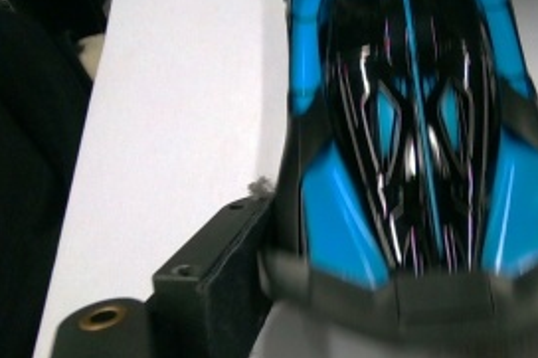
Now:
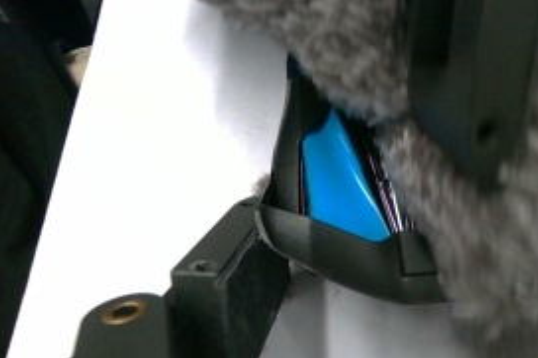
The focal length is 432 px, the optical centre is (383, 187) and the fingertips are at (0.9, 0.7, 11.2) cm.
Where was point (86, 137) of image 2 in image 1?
[101, 133]
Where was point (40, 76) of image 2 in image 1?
[53, 66]
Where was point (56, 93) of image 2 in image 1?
[70, 83]
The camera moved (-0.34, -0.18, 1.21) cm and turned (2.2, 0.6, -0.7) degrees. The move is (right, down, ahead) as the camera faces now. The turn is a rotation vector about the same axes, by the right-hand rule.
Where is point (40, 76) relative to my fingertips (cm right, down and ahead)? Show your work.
Match in image 1: (53, 66)
Lens distortion: small
Without the rotation = (53, 66) rotated by (-2.2, -0.6, 0.7) degrees = (51, 79)
Parallax in x = 51 - 40 = 11 px
Pixels from centre = 51 - 383 = -332 px
Depth = (focal length × move right - pixels from centre × move ahead) / parallax = (432 × (-0.34) - (-332) × 1.21) / 11 = (-146.88 - (-401.72)) / 11 = 254.84 / 11 = 23.2 cm
Right of the camera ≈ -18.6 cm
Down from the camera ≈ -6.1 cm
Offset = (right, down, depth) - fingertips = (-18.6, -6.1, 23.2) - (0.9, 0.7, 11.2) = (-19.5, -6.8, 12.0) cm
Would the fingertips close on that exact spot? no
